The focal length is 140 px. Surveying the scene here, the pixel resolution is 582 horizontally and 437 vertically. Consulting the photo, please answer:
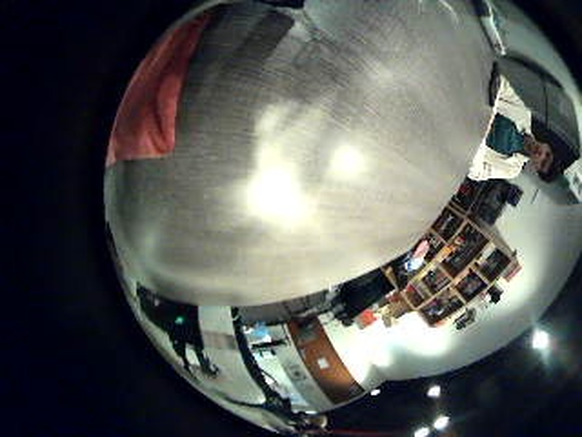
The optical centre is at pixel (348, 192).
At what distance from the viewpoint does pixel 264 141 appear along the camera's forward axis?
0.072m

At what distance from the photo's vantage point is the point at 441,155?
7.25 inches

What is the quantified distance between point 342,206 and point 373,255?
0.568ft

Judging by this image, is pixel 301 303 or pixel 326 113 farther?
pixel 301 303

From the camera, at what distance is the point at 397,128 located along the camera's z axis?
0.382 ft

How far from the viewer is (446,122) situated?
0.150 meters

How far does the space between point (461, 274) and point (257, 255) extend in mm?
2002

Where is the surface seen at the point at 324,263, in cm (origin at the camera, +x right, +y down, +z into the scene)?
(-3.5, 10.1, 18.0)

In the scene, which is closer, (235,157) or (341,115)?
(235,157)

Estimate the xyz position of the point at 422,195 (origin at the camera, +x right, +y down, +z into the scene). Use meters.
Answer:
(0.128, 0.006, 0.220)

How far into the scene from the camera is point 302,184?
0.102m

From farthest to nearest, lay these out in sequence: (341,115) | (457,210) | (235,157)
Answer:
(457,210) > (341,115) > (235,157)

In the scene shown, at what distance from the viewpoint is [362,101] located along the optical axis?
88mm

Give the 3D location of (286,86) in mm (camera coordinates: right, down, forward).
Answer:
(-36, -61, 61)

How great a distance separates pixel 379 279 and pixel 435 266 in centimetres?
96.1

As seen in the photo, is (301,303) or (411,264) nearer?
(411,264)

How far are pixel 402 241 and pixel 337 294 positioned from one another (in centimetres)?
273.5

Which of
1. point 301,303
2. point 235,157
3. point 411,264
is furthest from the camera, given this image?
point 301,303

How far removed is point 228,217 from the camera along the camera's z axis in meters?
0.082

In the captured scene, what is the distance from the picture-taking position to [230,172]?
6.9 cm

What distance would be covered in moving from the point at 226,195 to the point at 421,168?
211 mm

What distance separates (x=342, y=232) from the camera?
0.159 m

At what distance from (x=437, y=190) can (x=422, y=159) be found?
12.2 centimetres
